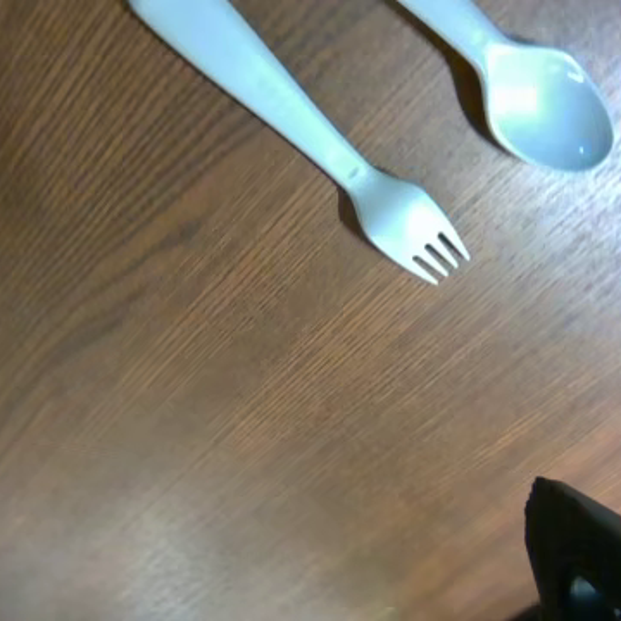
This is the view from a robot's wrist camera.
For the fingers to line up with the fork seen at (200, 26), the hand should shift 1 cm to the left.
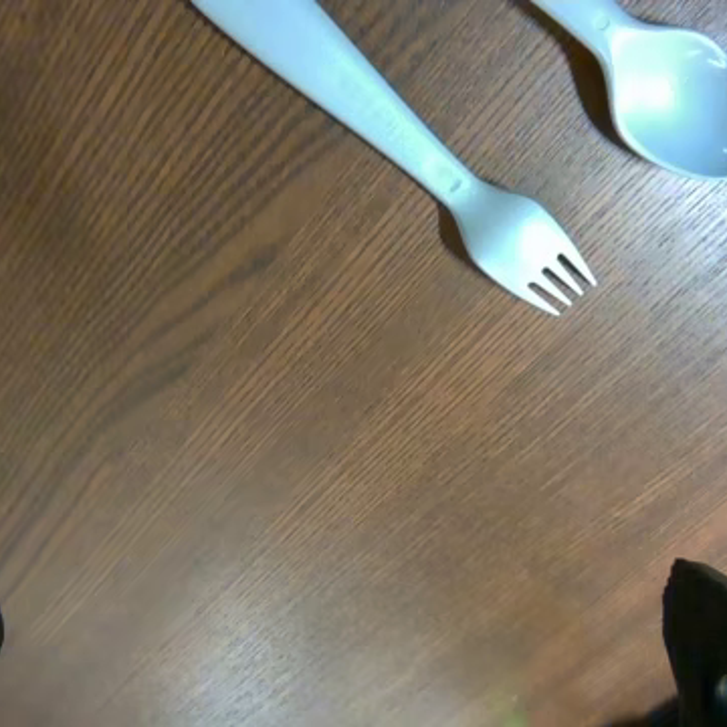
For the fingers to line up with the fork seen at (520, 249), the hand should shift 6 cm to the right.
